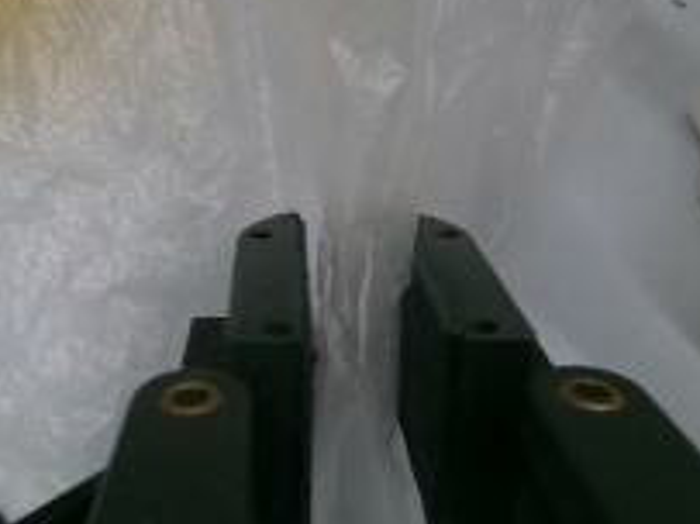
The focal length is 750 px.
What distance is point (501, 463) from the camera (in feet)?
0.25

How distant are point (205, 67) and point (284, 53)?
0.01 metres

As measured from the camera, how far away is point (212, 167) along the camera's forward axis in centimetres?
11.2

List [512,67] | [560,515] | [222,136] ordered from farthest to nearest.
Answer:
[512,67], [222,136], [560,515]

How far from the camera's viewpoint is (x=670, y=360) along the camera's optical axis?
0.431 feet

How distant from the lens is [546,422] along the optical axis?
0.07 meters

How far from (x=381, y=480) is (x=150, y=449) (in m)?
0.04

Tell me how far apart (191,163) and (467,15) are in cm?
6.3

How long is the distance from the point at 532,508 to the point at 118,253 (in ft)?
0.20

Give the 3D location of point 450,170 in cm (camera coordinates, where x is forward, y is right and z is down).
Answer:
(12.2, 1.6, -1.5)

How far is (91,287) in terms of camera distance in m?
0.10

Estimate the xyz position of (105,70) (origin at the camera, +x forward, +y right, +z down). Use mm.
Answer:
(120, -41, -32)

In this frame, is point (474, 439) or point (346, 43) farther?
point (346, 43)

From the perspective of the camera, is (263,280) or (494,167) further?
(494,167)

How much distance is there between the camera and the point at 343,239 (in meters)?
0.10

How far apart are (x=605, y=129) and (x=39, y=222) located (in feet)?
0.36

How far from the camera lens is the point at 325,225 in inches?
4.13

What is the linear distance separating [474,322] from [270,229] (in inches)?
1.19

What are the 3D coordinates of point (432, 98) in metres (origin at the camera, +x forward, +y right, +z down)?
(0.127, 0.014, -0.028)

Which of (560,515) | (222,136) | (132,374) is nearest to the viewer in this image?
(560,515)

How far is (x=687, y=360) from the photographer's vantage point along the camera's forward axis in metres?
0.13

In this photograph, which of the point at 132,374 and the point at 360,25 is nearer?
the point at 132,374

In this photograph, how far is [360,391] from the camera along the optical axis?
0.302ft
